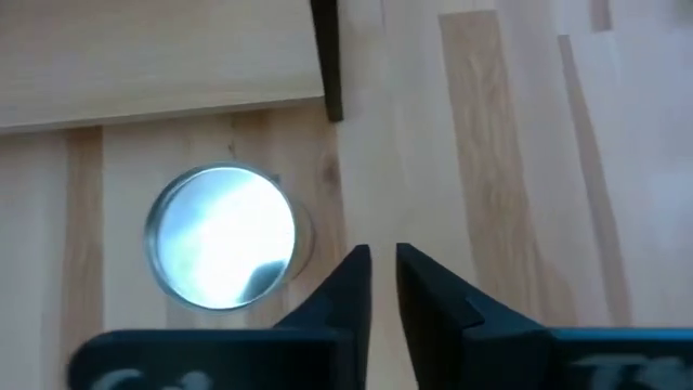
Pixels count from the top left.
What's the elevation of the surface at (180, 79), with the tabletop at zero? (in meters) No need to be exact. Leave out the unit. 0.05
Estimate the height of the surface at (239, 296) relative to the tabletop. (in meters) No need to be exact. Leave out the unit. 0.10
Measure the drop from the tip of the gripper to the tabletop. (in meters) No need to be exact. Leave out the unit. 0.14
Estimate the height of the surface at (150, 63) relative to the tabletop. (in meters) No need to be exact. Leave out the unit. 0.05
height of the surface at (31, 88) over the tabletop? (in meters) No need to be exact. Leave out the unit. 0.05
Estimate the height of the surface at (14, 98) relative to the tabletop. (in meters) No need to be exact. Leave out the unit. 0.05
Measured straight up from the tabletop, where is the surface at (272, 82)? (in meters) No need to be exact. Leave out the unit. 0.05
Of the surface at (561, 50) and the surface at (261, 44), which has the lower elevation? surface at (561, 50)
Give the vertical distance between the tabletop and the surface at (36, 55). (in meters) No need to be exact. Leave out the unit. 0.05
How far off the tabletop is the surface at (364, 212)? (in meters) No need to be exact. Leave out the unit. 0.00
